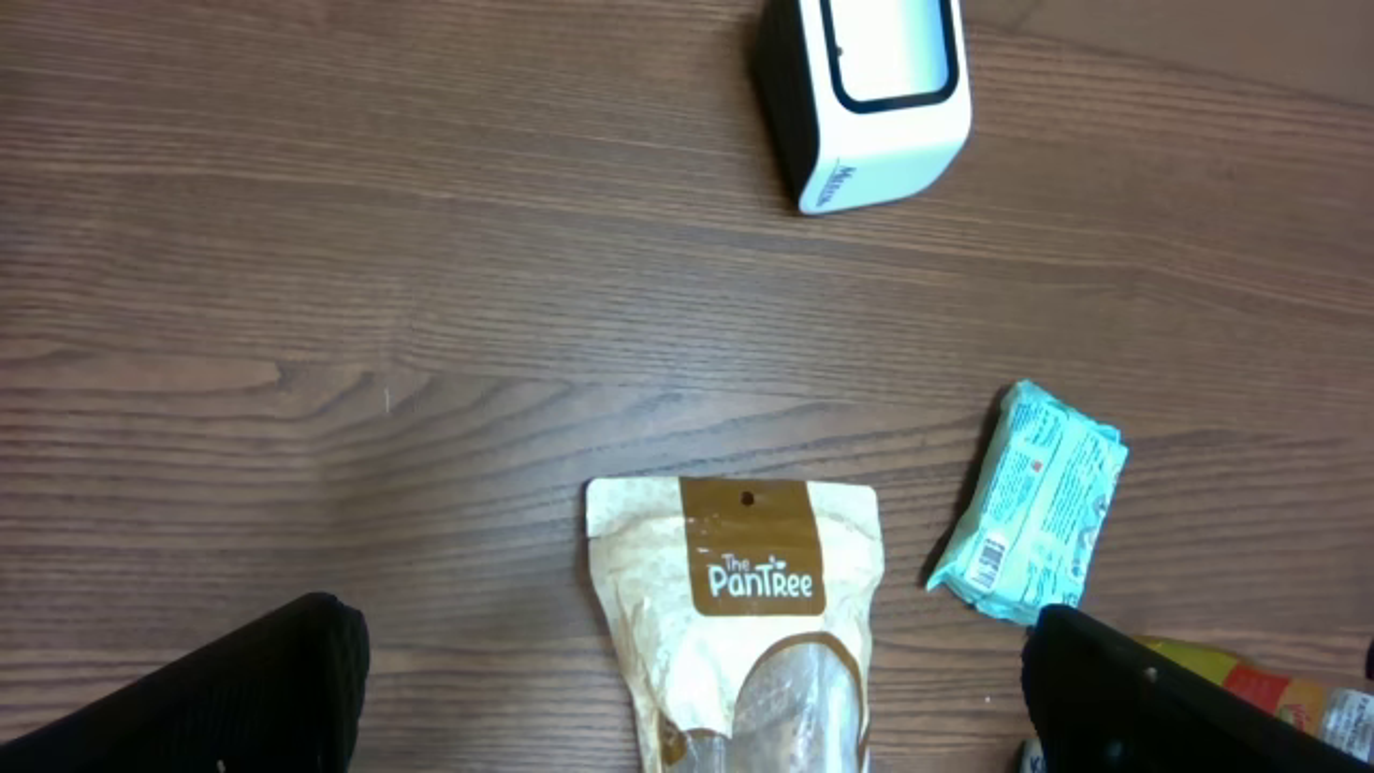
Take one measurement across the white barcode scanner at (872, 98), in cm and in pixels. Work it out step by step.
Real span: about 10.4 cm
Edges: (764, 111), (967, 87)
Apparent span = sqrt((967 - 764)^2 + (111 - 87)^2) = 204 px
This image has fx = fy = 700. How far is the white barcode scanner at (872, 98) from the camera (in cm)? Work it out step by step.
Depth = focal length * real span / apparent span = 700 * 10.4 / 204 = 35.7 cm
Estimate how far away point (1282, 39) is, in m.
0.508
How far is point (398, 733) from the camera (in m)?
0.298
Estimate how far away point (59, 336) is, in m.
0.294
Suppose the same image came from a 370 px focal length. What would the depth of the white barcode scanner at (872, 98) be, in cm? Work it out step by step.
Depth = focal length * real span / apparent span = 370 * 10.4 / 204 = 18.9 cm
